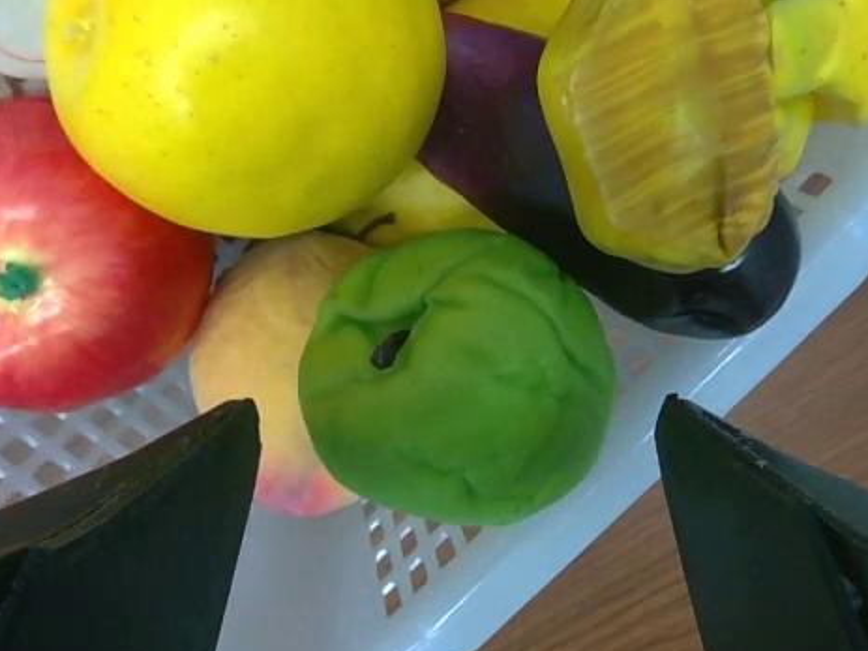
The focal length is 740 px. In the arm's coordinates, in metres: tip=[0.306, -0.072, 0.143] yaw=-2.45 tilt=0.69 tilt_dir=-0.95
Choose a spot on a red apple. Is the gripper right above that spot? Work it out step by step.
Red apple: at (17, 278)
Going straight down, the gripper lands at: (456, 415)
Error right in the image: about -0.092 m
Error up in the image: about 0.027 m
Image right, in the arm's axes = (cos(yaw), sin(yaw)) = (cos(-2.45), sin(-2.45)) = (-0.770, -0.638)
Image up, in the arm's axes = (-sin(yaw), cos(yaw)) = (0.638, -0.770)
Move = error right * image right + error up * image up = -0.092 * (-0.770, -0.638) + 0.027 * (0.638, -0.770) = (0.088, 0.038) m
New position = tip + move = (0.306, -0.072) + (0.088, 0.038) = (0.394, -0.034) m
Distance to move = sqrt(0.088^2 + 0.038^2) = 0.096 m
Lined up (within 0.02 m)? 0.096 >= 0.02, so no
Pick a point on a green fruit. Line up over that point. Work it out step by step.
Green fruit: at (456, 372)
Going straight down, the gripper lands at: (456, 415)
Error right in the image: about -0.001 m
Error up in the image: about 0.011 m
Image right, in the arm's axes = (cos(yaw), sin(yaw)) = (cos(-2.45), sin(-2.45)) = (-0.770, -0.638)
Image up, in the arm's axes = (-sin(yaw), cos(yaw)) = (0.638, -0.770)
Move = error right * image right + error up * image up = -0.001 * (-0.770, -0.638) + 0.011 * (0.638, -0.770) = (0.008, -0.008) m
New position = tip + move = (0.306, -0.072) + (0.008, -0.008) = (0.314, -0.080) m
Distance to move = sqrt(0.008^2 + (-0.008)^2) = 0.011 m
Already lined up (within 0.02 m)? 0.011 < 0.02, so yes
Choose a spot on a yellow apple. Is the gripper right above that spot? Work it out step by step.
Yellow apple: at (244, 34)
Going straight down, the gripper lands at: (456, 415)
Error right in the image: about -0.036 m
Error up in the image: about 0.070 m
Image right, in the arm's axes = (cos(yaw), sin(yaw)) = (cos(-2.45), sin(-2.45)) = (-0.770, -0.638)
Image up, in the arm's axes = (-sin(yaw), cos(yaw)) = (0.638, -0.770)
Move = error right * image right + error up * image up = -0.036 * (-0.770, -0.638) + 0.070 * (0.638, -0.770) = (0.072, -0.031) m
New position = tip + move = (0.306, -0.072) + (0.072, -0.031) = (0.378, -0.103) m
Distance to move = sqrt(0.072^2 + (-0.031)^2) = 0.078 m
Lined up (within 0.02 m)? 0.078 >= 0.02, so no
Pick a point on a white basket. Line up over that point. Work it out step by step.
White basket: at (426, 631)
Going straight down, the gripper lands at: (456, 415)
Error right in the image: about -0.007 m
Error up in the image: about -0.068 m
Image right, in the arm's axes = (cos(yaw), sin(yaw)) = (cos(-2.45), sin(-2.45)) = (-0.770, -0.638)
Image up, in the arm's axes = (-sin(yaw), cos(yaw)) = (0.638, -0.770)
Move = error right * image right + error up * image up = -0.007 * (-0.770, -0.638) + (-0.068) * (0.638, -0.770) = (-0.038, 0.057) m
New position = tip + move = (0.306, -0.072) + (-0.038, 0.057) = (0.268, -0.015) m
Distance to move = sqrt((-0.038)^2 + 0.057^2) = 0.069 m
Already lined up (within 0.02 m)? 0.069 >= 0.02, so no
